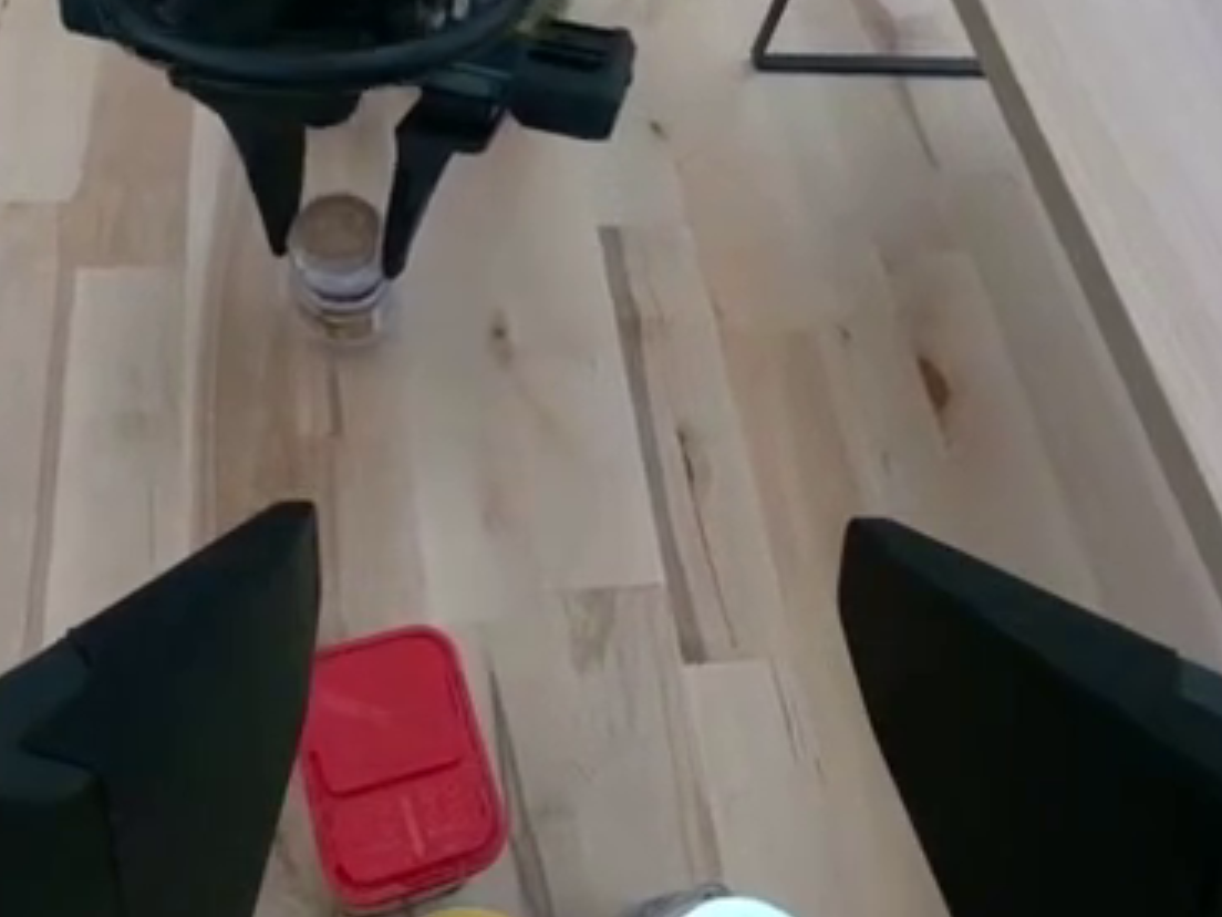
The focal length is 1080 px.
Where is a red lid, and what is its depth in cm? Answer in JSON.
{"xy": [403, 799], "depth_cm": 27.7}
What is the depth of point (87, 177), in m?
0.462
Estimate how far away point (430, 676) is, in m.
0.293
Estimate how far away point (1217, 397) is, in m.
0.292
